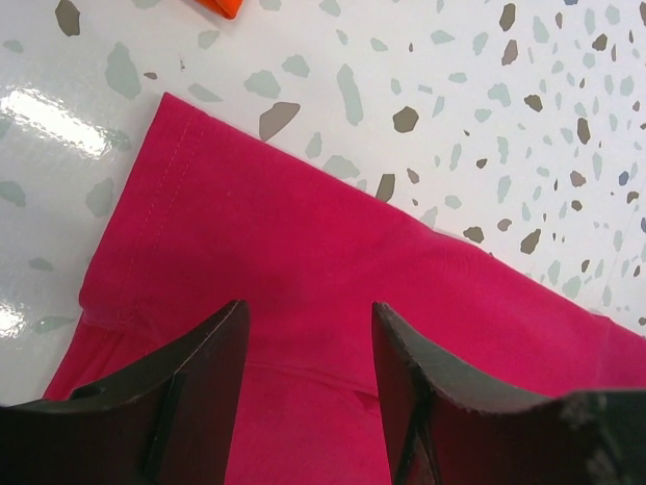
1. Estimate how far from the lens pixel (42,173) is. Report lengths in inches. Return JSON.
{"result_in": 6.4}
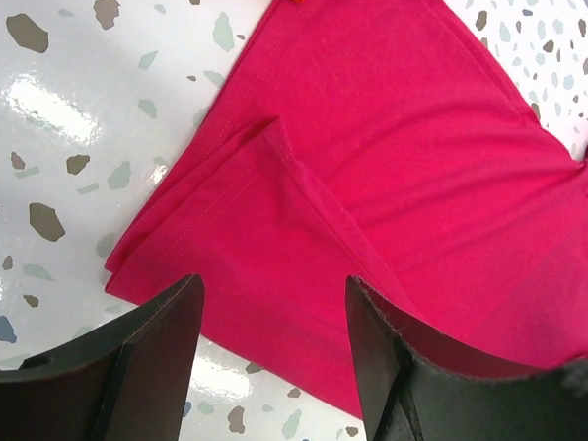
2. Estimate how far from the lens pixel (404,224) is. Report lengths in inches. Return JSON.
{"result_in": 12.0}
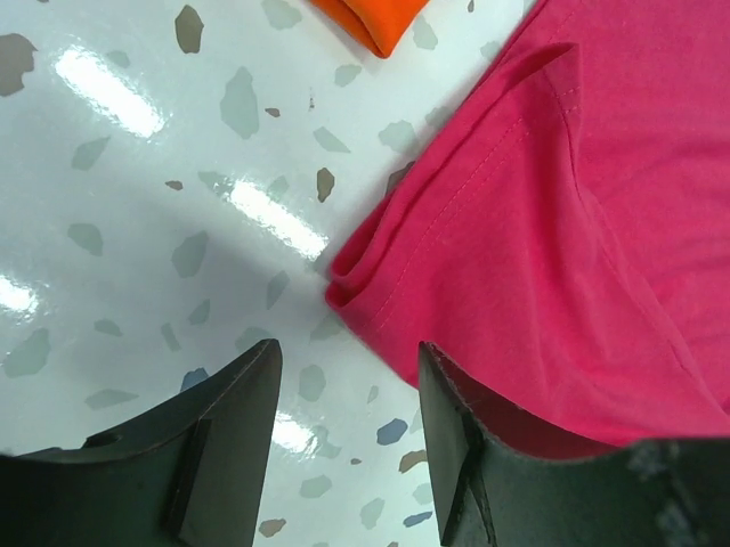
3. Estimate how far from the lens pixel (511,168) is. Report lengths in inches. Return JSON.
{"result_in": 7.9}
